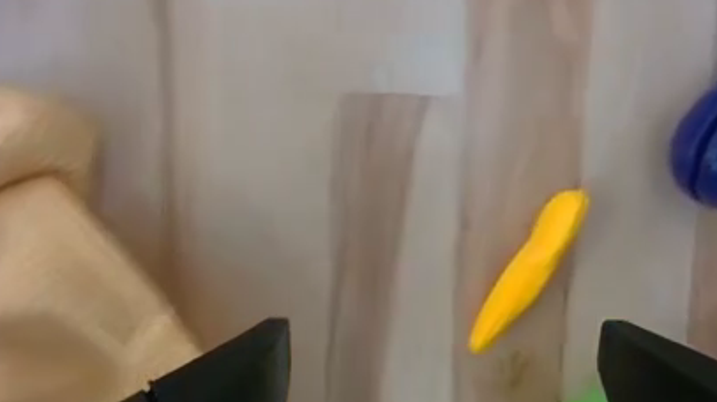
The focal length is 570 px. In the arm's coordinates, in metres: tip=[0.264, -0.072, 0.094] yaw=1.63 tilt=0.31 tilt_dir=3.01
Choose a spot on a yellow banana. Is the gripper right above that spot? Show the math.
Yellow banana: pixel (525, 275)
Where the gripper would land: (408, 284)
Error right in the picture ≈ 0.040 m
Error up in the picture ≈ 0.004 m
Picture right, in the arm's axes = (cos(yaw), sin(yaw)) = (cos(1.63), sin(1.63)) = (-0.059, 0.998)
Picture up, in the arm's axes = (-sin(yaw), cos(yaw)) = (-0.998, -0.059)
Move = error right × picture right + error up × picture up = 0.040 × (-0.059, 0.998) + 0.004 × (-0.998, -0.059) = (-0.006, 0.040) m
Goal = tip + move = (0.264, -0.072) + (-0.006, 0.040) = (0.258, -0.032) m
Length of the move = √((-0.006)² + 0.040²) = 0.040 m
Lined up (within 0.02 m)? 0.040 ≥ 0.02, so no
